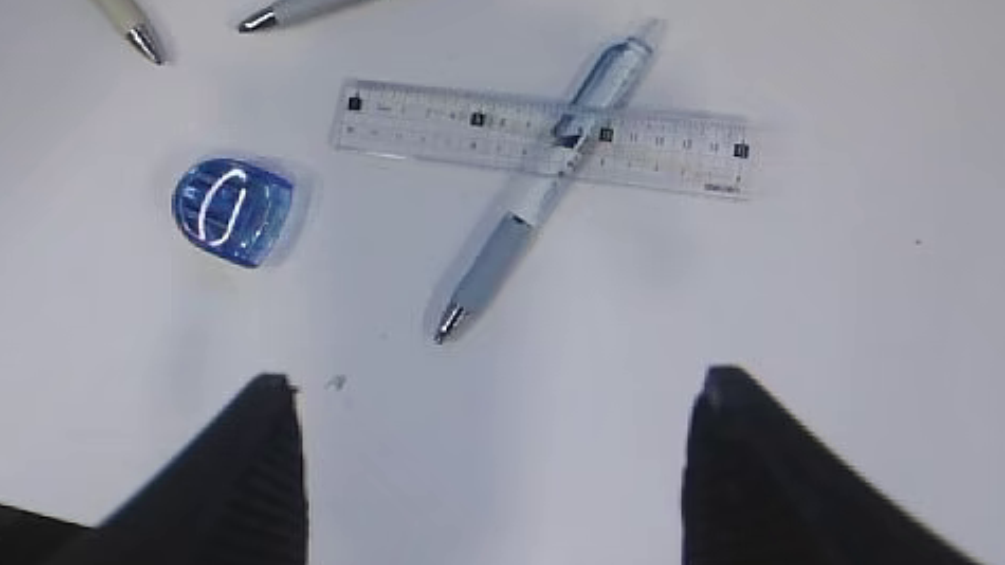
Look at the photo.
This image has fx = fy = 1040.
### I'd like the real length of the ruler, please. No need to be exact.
16 cm

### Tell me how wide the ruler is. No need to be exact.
3 cm

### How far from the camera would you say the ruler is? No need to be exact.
39 cm

